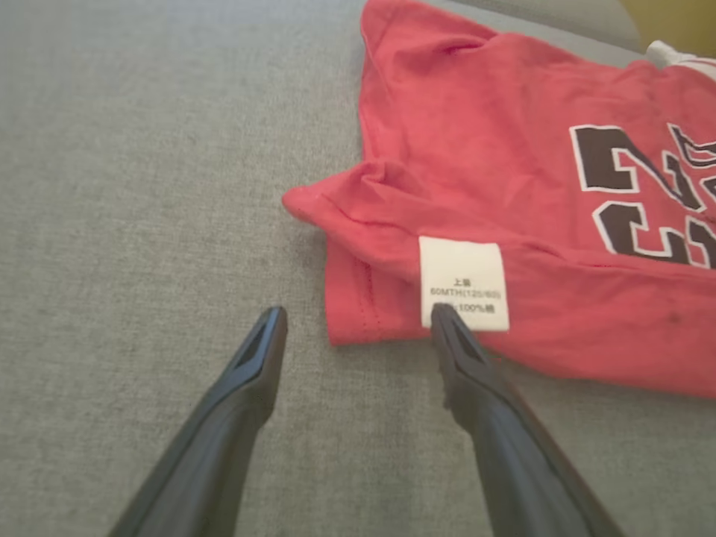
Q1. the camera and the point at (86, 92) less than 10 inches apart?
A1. Yes.

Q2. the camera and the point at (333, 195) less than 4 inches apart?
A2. No.

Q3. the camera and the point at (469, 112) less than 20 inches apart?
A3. Yes.

